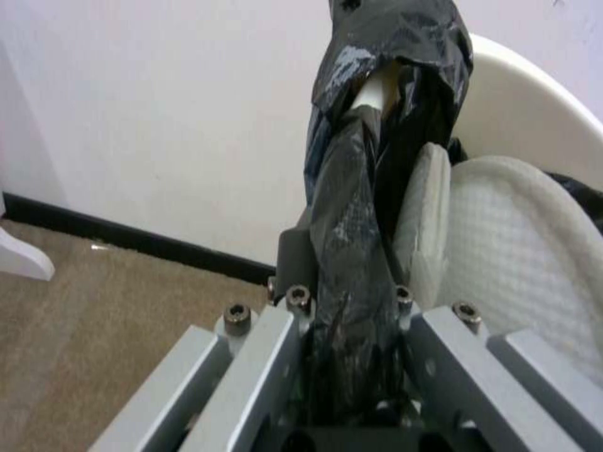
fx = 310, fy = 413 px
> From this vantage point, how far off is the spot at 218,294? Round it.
0.76 m
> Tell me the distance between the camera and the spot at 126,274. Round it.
0.69 m
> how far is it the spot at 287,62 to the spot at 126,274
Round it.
0.50 m
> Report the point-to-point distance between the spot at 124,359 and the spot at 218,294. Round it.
0.23 m
